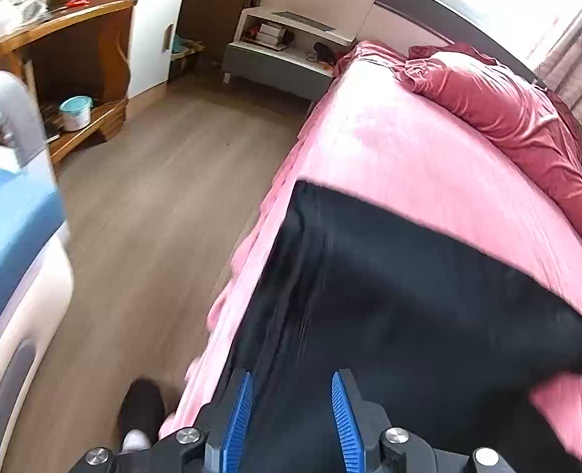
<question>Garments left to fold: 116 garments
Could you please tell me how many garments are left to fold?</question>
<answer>116 garments</answer>
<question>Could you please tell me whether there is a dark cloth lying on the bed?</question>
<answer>Yes, a dark cloth is lying on the bed.</answer>
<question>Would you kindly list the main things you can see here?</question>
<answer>I can see a bed with pink bedding, a dark cloth, a brown floor, wooden furniture, a low grey unit with a shelf and a gripper with blue tips.</answer>
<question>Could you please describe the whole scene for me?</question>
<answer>This is an indoor room with a bed covered in pink fabric and a large piece of dark cloth spread over it. The floor is brown, with wooden furniture at the upper left and a low grey unit with a shelf beyond the bed. Parts of a gripper with blue tips are visible along the bottom edge.</answer>
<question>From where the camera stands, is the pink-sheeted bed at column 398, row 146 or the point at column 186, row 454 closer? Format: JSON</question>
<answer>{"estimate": "point at column 186, row 454"}</answer>
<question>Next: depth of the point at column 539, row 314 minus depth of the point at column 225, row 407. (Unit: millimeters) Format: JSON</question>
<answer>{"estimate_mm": 229}</answer>
